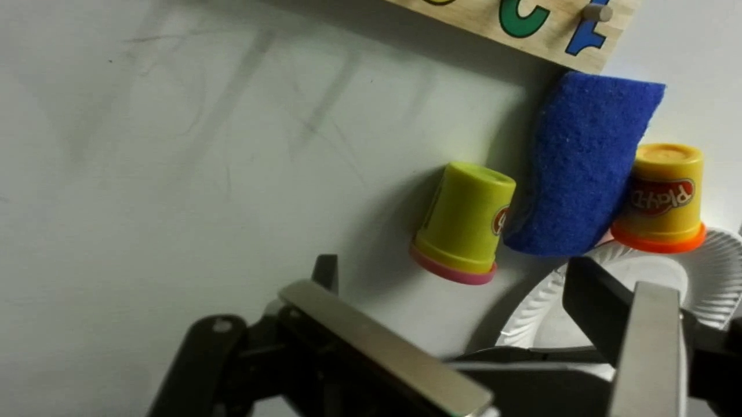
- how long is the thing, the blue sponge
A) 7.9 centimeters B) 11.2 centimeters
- B
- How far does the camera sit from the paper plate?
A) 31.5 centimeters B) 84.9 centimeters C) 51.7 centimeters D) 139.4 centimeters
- A
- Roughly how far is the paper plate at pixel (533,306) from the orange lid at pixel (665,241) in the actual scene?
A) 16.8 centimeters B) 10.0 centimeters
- B
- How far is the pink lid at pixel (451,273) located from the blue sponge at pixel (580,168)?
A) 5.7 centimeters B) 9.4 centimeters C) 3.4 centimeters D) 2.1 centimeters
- B
